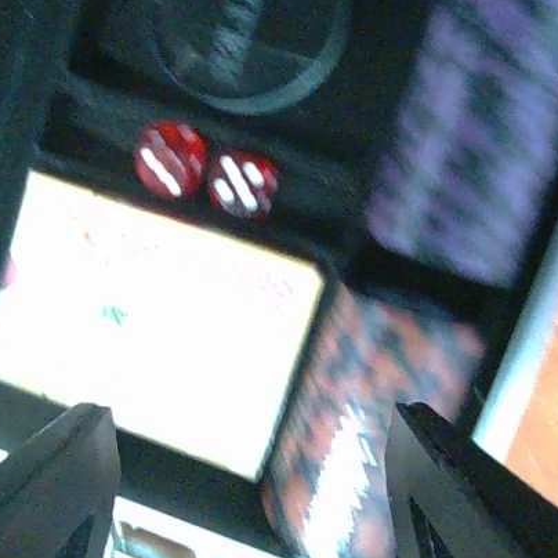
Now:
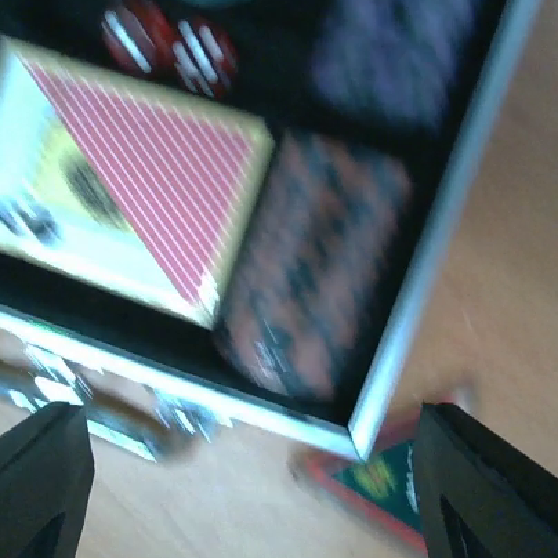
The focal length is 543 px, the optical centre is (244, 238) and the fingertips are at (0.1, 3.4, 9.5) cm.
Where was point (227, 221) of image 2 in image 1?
[272, 374]
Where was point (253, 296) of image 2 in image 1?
[303, 459]
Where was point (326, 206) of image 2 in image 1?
[387, 374]
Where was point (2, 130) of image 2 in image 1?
[28, 264]
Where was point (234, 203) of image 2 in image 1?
[279, 353]
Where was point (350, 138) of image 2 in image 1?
[412, 292]
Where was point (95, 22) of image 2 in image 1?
[126, 144]
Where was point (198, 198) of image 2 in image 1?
[240, 346]
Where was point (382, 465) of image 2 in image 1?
out of view
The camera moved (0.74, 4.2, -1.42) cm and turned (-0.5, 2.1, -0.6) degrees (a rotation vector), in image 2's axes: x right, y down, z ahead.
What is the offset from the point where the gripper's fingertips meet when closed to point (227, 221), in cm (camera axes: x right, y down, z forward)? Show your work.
In image 1: (272, 374)
Lens distortion: small
With the camera's turn undone = (272, 374) rotated by (0.5, -2.1, 0.6) degrees = (251, 369)
Shift in y = 369 - 221 = 148 px
Pixels from centre = 369 - 238 = 131 px
Depth = (focal length * move down - pixels from centre * move ahead) / shift = (543 * 4.2 - 131 * (-1.42)) / 148 = (2280.6 - (-186.02)) / 148 = 2466.62 / 148 = 16.7 cm
Right of the camera = (x - centre x) * depth / focal length = (227 - 244) * 16.7 / 543 = -0.5 cm
Down from the camera = (y - centre y) * depth / focal length = (221 - 238) * 16.7 / 543 = -0.5 cm
Offset = (right, down, depth) - fingertips = (-0.5, -0.5, 16.7) - (0.1, 3.4, 9.5) = (-0.6, -3.9, 7.2) cm
Would the fingertips close on that exact spot? no
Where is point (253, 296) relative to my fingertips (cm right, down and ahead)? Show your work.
In image 1: (303, 459)
Lens distortion: small
With the camera's turn undone = (303, 459) rotated by (0.5, -2.1, 0.6) degrees = (280, 453)
Shift in y = 453 - 296 = 157 px
Pixels from centre = 453 - 238 = 215 px
Depth = (focal length * move down - pixels from centre * move ahead) / shift = (543 * 4.2 - 215 * (-1.42)) / 157 = (2280.6 - (-305.3)) / 157 = 2585.9 / 157 = 16.5 cm
Right of the camera = (x - centre x) * depth / focal length = (253 - 244) * 16.5 / 543 = 0.3 cm
Down from the camera = (y - centre y) * depth / focal length = (296 - 238) * 16.5 / 543 = 1.8 cm
Offset = (right, down, depth) - fingertips = (0.3, 1.8, 16.5) - (0.1, 3.4, 9.5) = (0.2, -1.6, 7.0) cm
Would the fingertips close on that exact spot? no
